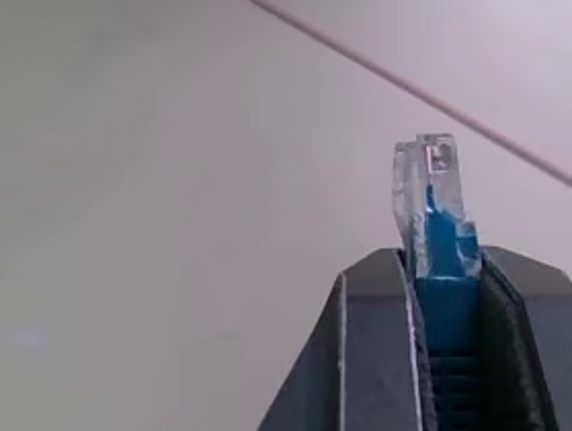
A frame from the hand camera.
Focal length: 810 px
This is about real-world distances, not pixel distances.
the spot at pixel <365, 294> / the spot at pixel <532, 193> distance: 12.4 cm
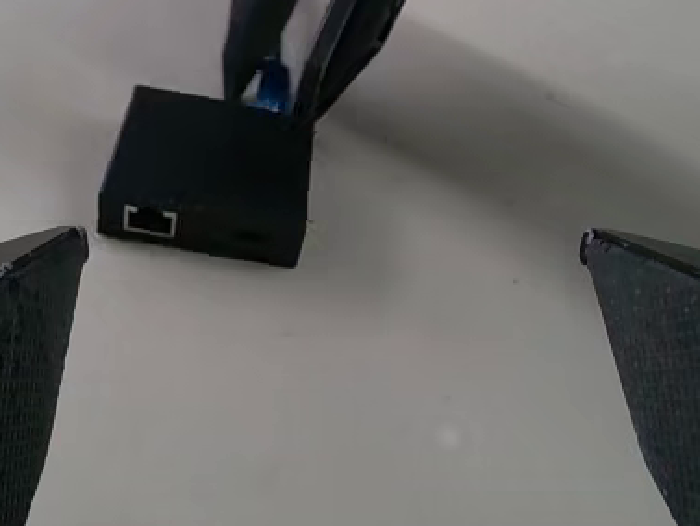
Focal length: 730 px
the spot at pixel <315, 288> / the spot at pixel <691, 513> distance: 12.2 cm
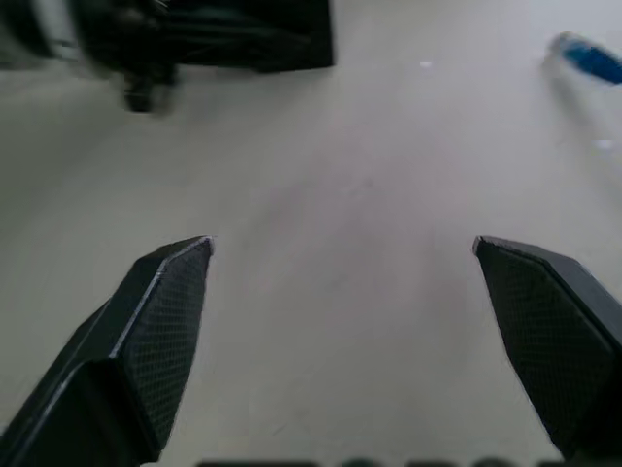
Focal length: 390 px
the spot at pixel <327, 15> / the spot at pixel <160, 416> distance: 19.3 cm
